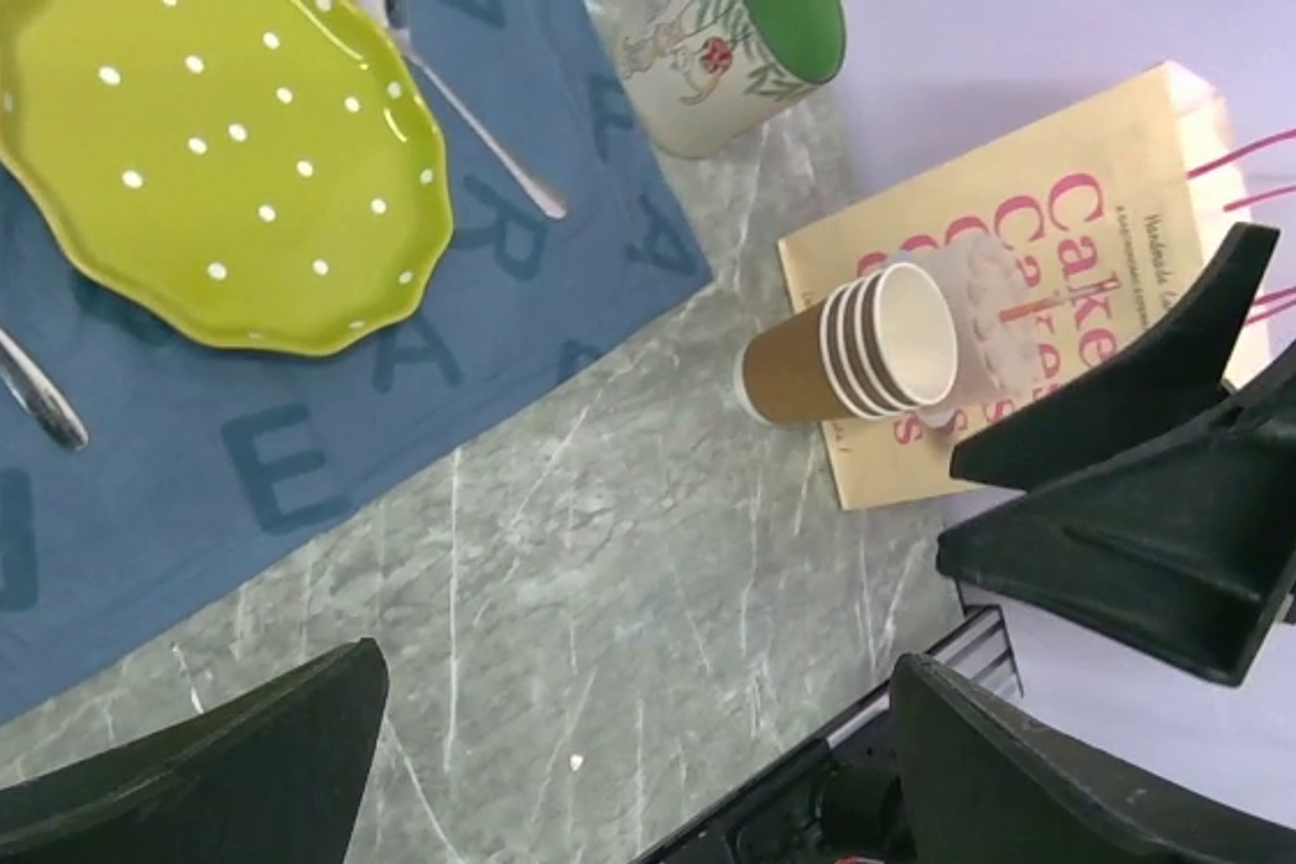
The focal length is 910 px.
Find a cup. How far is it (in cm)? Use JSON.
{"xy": [710, 68], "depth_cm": 53.5}
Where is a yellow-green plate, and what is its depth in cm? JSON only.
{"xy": [234, 160], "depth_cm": 40.8}
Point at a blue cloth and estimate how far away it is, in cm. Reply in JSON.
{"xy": [222, 460], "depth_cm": 40.0}
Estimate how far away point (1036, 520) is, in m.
0.236
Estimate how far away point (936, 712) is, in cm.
12.4
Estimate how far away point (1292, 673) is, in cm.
67.9
